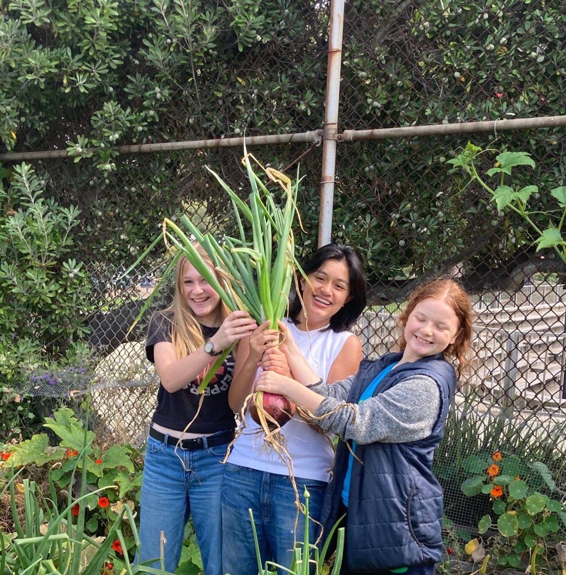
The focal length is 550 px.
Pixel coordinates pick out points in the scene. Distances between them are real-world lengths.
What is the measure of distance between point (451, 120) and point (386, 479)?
1.85 m

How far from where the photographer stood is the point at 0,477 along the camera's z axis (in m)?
3.29

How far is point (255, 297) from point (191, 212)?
180 centimetres

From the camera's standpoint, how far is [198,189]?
343cm

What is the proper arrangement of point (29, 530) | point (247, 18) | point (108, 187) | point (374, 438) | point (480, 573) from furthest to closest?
point (108, 187) → point (247, 18) → point (480, 573) → point (374, 438) → point (29, 530)

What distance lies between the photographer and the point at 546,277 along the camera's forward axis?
2.72 m

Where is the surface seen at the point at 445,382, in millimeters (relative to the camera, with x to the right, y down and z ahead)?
(503, 295, 1711)

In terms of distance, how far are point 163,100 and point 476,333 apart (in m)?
2.28

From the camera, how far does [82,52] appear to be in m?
3.29

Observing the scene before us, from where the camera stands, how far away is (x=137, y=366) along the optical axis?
3.71m

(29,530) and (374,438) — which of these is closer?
(29,530)

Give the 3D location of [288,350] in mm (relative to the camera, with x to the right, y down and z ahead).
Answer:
(19, 213, 1854)

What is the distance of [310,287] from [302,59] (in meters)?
1.61

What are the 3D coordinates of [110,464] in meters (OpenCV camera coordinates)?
(-0.96, 0.98, 3.07)

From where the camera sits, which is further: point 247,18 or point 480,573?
point 247,18

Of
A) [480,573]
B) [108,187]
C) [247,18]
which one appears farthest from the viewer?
[108,187]

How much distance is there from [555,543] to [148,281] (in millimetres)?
2678

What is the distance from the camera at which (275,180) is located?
6.40 feet

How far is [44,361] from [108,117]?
171cm

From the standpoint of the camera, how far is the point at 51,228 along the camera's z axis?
3627mm

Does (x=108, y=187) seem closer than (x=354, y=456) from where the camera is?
No

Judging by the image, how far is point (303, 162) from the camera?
306 cm

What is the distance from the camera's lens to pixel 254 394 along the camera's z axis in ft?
5.90
